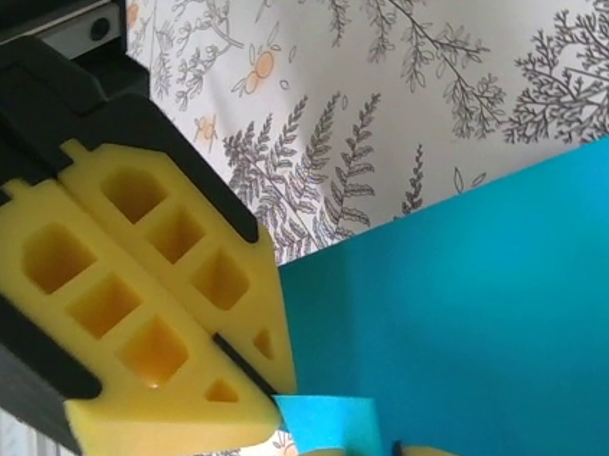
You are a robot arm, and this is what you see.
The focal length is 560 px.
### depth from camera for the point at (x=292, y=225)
About 20.6 centimeters.

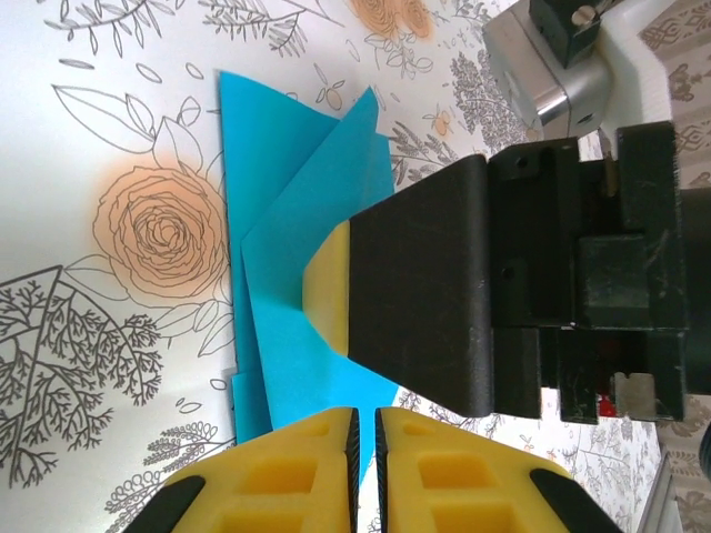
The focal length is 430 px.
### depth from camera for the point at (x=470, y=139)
About 28.1 centimeters.

